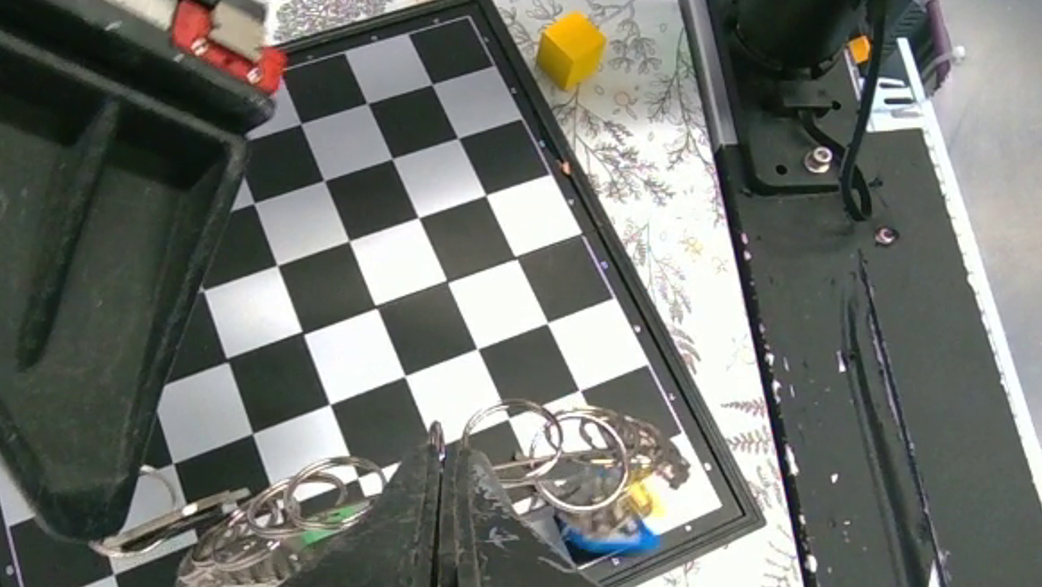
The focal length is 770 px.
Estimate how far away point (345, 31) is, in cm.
40.9
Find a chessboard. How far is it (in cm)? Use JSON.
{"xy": [424, 291], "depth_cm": 36.2}
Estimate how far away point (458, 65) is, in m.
0.405
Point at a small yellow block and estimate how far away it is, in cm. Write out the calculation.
Pixel: (573, 43)
Edges: (546, 74), (594, 26)
Span in the image = sqrt((594 - 546)^2 + (74 - 26)^2) = 68 px
Physical span: about 3.5 cm
Distance = focal length * physical span / span in the image = 770 * 3.5 / 68 = 39.6 cm
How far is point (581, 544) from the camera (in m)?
0.331
